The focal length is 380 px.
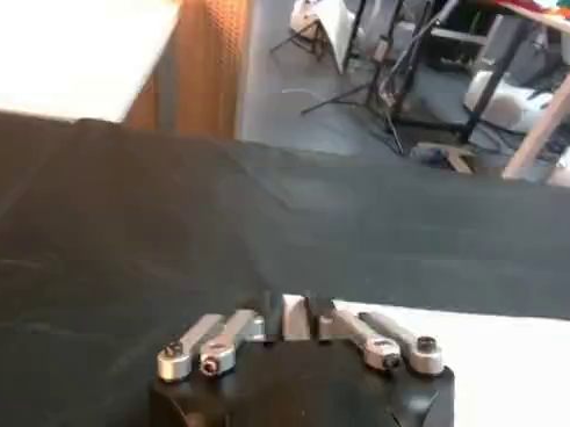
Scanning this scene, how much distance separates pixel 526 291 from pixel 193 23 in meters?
0.798

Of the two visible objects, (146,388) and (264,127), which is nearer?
(146,388)

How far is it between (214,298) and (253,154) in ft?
0.482

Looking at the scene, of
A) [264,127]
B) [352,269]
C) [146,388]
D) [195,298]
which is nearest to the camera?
[146,388]

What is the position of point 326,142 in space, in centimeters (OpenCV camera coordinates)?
(21.6, -37.2, 201.1)

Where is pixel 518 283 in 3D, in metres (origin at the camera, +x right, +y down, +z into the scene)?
(0.161, 0.048, 0.269)

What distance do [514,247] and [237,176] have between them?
0.720ft

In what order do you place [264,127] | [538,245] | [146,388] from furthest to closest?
[264,127] > [538,245] > [146,388]

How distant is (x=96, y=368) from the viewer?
0.580 ft

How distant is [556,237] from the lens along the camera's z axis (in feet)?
1.042

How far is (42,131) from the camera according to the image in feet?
0.970

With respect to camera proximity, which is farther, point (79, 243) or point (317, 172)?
point (317, 172)

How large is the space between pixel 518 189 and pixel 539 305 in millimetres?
142

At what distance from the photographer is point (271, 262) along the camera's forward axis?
243 millimetres

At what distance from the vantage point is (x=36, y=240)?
0.726ft

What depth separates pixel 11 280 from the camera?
0.200 meters

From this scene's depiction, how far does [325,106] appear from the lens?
7.525 feet

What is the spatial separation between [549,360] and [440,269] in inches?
3.01

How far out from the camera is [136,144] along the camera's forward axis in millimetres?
305

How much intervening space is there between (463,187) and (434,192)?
34 mm

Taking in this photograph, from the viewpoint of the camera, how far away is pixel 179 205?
0.265m

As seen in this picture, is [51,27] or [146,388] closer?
[146,388]

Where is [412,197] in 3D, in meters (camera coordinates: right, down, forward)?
(0.106, -0.013, 0.322)
